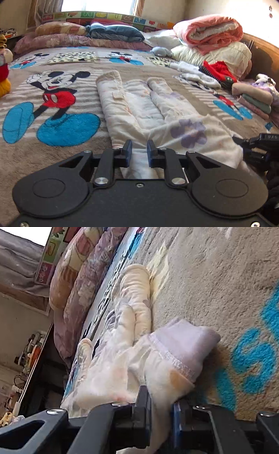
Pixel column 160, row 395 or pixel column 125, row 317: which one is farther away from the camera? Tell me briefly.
Looks like pixel column 125, row 317.
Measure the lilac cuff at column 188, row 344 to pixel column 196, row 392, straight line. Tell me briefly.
Looks like 2.7 cm.
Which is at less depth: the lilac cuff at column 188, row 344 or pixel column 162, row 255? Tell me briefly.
The lilac cuff at column 188, row 344, I think.
